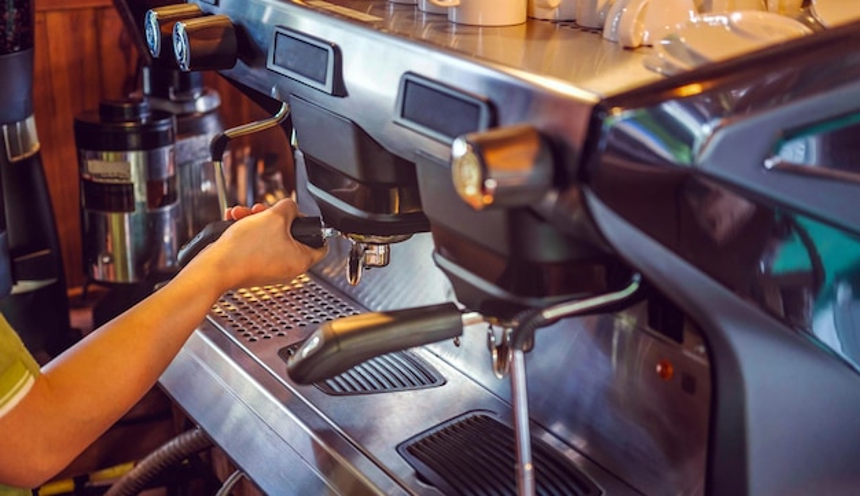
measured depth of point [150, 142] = 209.7 centimetres.
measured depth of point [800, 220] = 115.8 centimetres.
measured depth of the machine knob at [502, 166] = 109.0 centimetres.
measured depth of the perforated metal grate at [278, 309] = 168.1 centimetres.
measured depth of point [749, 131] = 111.3 centimetres.
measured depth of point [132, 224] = 212.9 centimetres.
